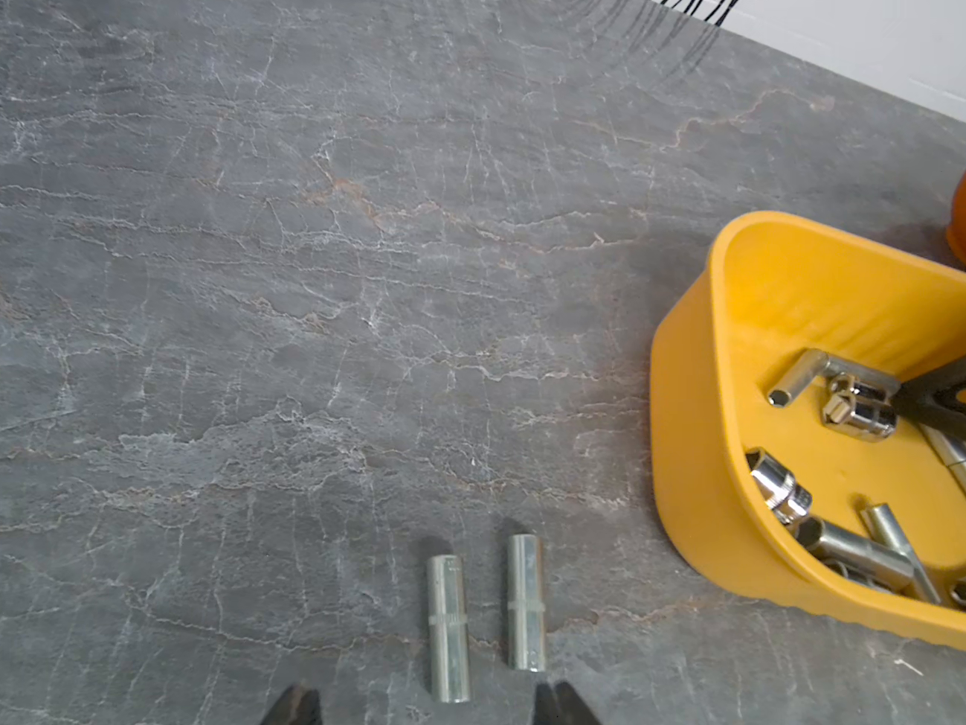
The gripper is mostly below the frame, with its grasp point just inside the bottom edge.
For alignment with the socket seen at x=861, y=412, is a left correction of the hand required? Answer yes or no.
No.
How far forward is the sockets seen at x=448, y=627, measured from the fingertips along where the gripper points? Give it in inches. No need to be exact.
3in.
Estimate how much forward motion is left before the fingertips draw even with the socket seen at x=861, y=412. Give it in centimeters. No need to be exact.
17cm.
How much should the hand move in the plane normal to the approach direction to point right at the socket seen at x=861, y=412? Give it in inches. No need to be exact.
Right: 9in, down: 1in.
